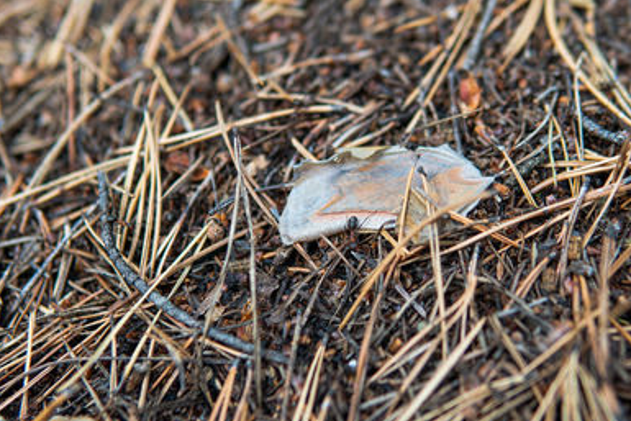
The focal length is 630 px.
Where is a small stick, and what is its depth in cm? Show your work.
Position in the image: (156, 295)
Endpoints: (99, 207), (285, 362)
Size in the image = √((285 - 99)² + (362 - 207)²) = 242 px
Physical size ≈ 6.2 cm
Depth = focal length × physical size / size in the image = 630 × 6.2 / 242 = 16.1 cm
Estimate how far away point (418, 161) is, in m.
0.162
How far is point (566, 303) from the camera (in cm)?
14.3
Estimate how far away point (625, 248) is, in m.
0.149
